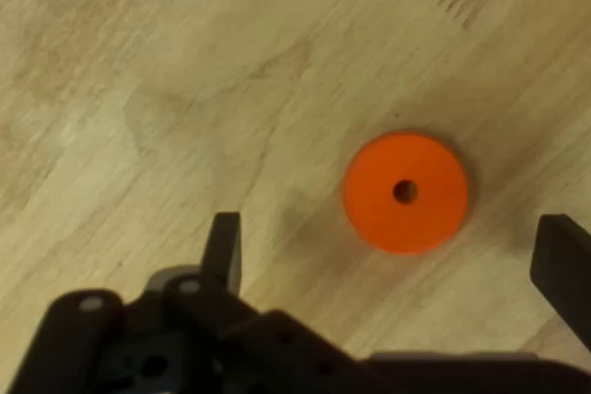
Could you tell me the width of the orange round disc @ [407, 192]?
3.6 cm
